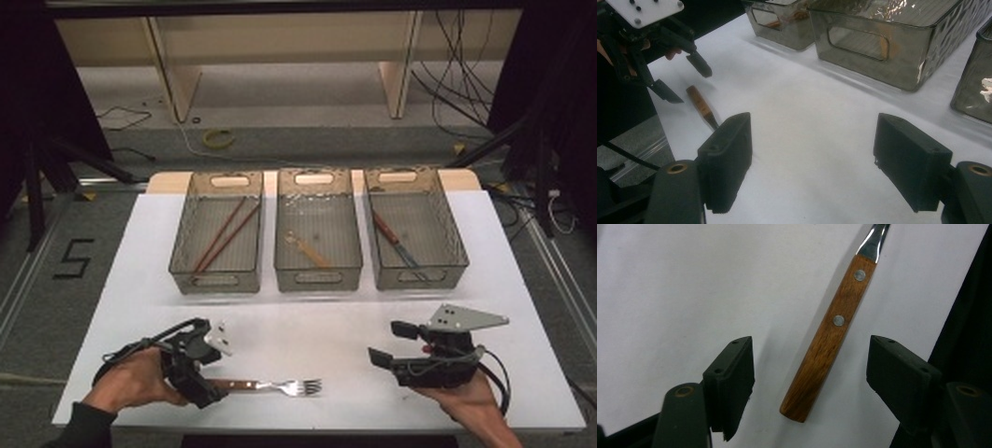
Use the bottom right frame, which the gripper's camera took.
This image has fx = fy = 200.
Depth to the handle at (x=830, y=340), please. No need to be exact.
~116 mm

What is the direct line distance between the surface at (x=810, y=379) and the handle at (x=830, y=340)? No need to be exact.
~25 mm

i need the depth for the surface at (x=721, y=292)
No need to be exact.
~122 mm

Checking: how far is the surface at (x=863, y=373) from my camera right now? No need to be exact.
~123 mm

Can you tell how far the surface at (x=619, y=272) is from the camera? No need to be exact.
~121 mm

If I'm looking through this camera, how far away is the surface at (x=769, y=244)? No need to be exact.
~122 mm

